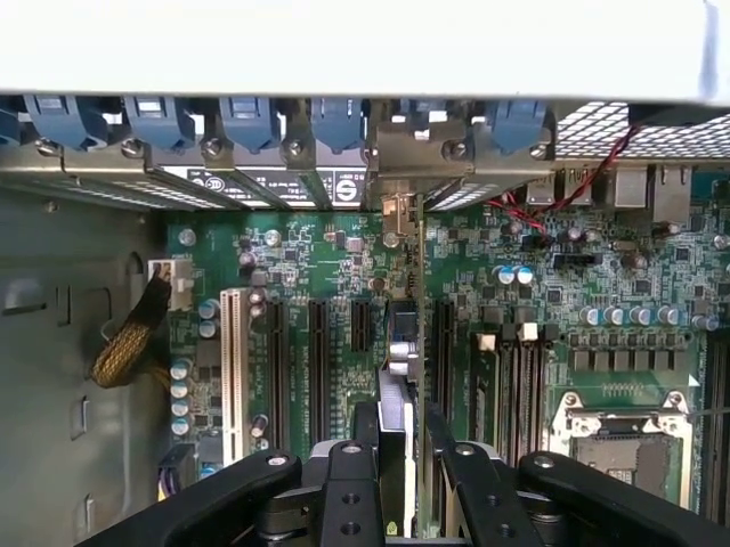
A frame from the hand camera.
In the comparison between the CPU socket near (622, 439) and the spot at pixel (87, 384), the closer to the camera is the spot at pixel (87, 384).
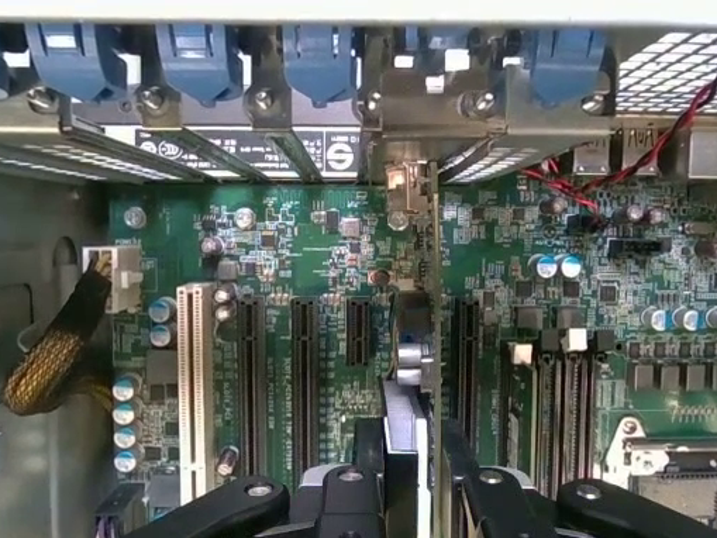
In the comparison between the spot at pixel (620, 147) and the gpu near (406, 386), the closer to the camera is the gpu near (406, 386).
